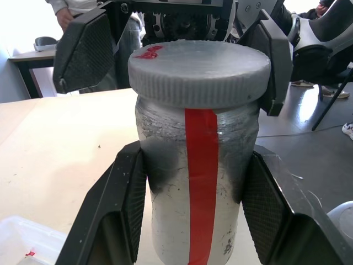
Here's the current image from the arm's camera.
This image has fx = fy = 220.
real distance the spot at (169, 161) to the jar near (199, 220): 3 centimeters
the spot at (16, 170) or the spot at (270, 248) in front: The spot at (270, 248)
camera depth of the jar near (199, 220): 8 centimeters
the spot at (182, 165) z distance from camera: 7 centimeters
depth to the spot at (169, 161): 7 centimeters
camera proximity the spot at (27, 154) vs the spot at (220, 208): The spot at (220, 208)
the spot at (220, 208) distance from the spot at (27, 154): 41 centimeters
